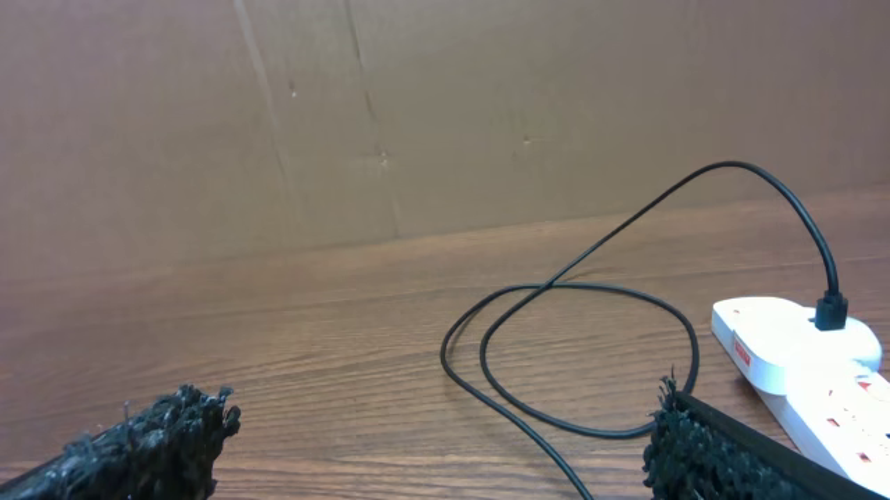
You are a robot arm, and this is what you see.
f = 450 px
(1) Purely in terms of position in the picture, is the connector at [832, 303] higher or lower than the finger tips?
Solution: Higher.
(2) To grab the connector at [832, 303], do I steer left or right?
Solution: Right.
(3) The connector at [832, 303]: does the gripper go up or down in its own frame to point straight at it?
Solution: Down.
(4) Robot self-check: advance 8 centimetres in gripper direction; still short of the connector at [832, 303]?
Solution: Yes.
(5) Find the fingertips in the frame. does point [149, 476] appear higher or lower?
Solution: Lower.
